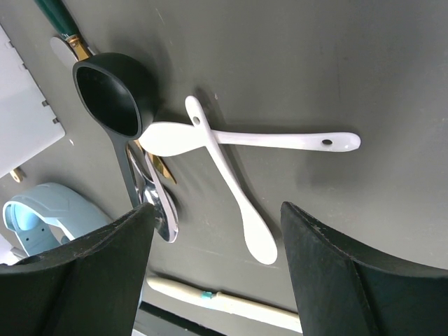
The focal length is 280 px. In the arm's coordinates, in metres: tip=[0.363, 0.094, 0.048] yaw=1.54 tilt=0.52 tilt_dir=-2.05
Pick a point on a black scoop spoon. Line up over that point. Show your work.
Black scoop spoon: at (108, 90)
Where the gripper would land: (242, 173)
Gap right in the picture ≈ -0.078 m
Gap up in the picture ≈ 0.046 m
Picture right, in the arm's axes = (cos(yaw), sin(yaw)) = (cos(1.54), sin(1.54)) = (0.031, 1.000)
Picture up, in the arm's axes = (-sin(yaw), cos(yaw)) = (-1.000, 0.031)
Move = gap right · picture right + gap up · picture up = -0.078 · (0.031, 1.000) + 0.046 · (-1.000, 0.031) = (-0.048, -0.077) m
Goal = tip + move = (0.363, 0.094) + (-0.048, -0.077) = (0.315, 0.017) m
Length of the move = √((-0.048)² + (-0.077)²) = 0.091 m
Lined up to begin with (within 0.02 m)? 0.091 ≥ 0.02, so no
